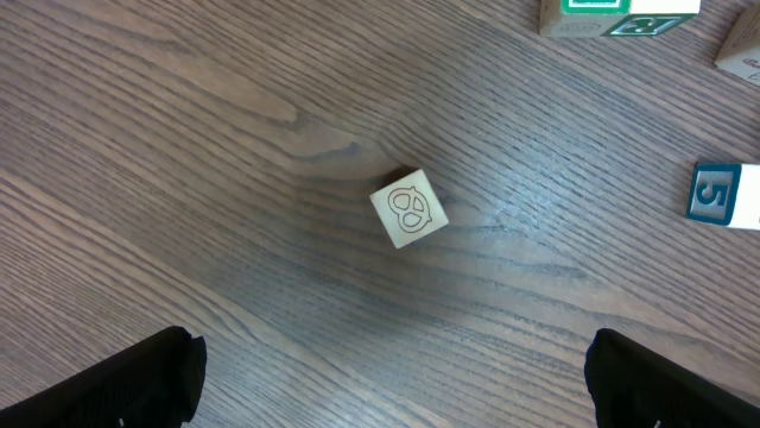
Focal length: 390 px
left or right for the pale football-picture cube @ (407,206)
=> Easy: right.
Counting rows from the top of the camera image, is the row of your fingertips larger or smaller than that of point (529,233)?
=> The row number is larger for the fingertips.
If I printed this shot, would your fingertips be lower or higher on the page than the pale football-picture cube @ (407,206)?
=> In the shot, the fingertips appear lower than the pale football-picture cube @ (407,206).
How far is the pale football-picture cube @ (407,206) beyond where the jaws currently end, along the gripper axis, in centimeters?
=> About 10 cm, forward only.
